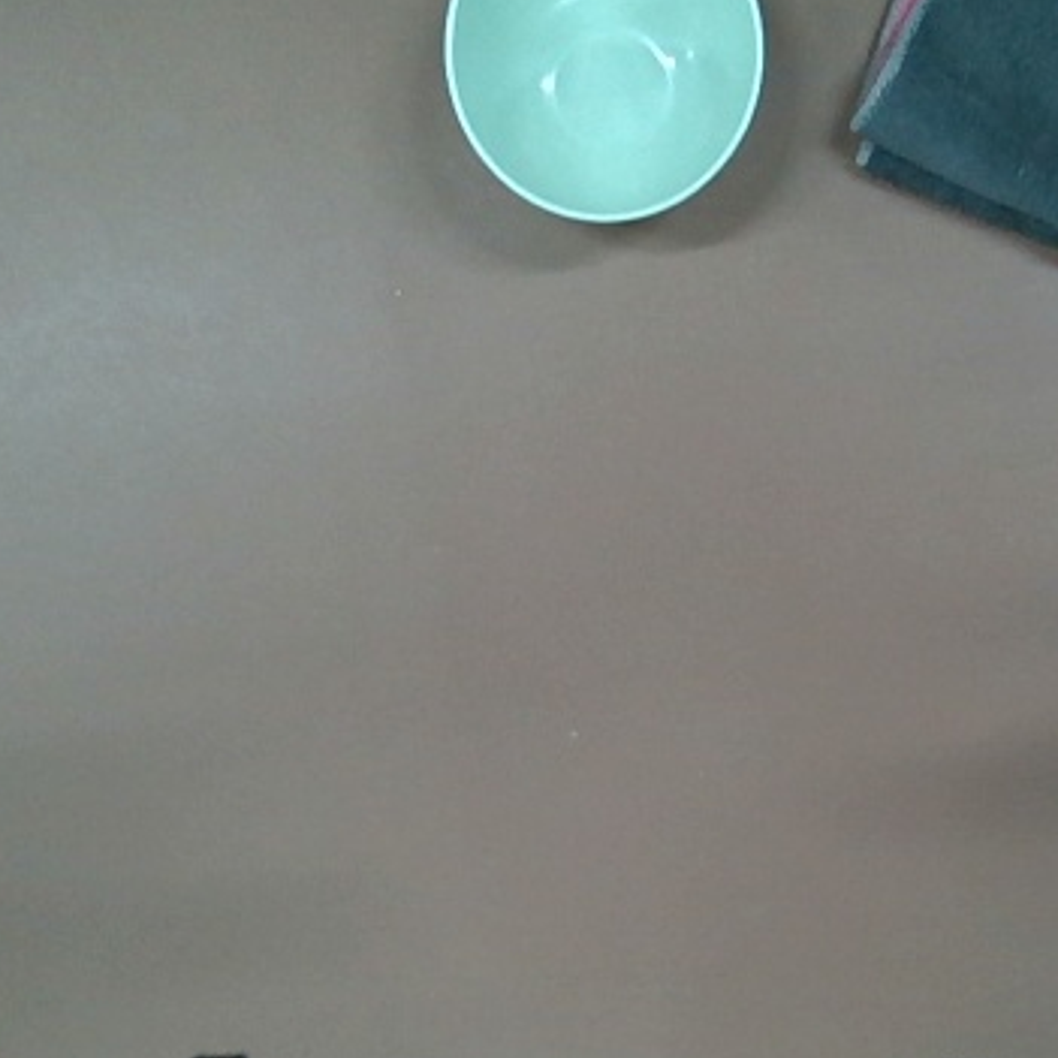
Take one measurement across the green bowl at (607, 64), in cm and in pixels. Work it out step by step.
Actual size ~ 12.0 cm
Edges: (447, 82), (761, 82)
Apparent size = 761 - 447 = 314 px
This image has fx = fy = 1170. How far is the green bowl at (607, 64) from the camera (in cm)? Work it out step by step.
Distance = focal length * actual size / apparent size = 1170 * 12.0 / 314 = 44.7 cm
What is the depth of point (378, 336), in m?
0.51
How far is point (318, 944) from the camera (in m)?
0.58
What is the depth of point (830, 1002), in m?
0.58
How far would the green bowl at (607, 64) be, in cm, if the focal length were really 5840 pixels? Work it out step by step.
Distance = focal length * actual size / apparent size = 5840 * 12.0 / 314 = 223.2 cm
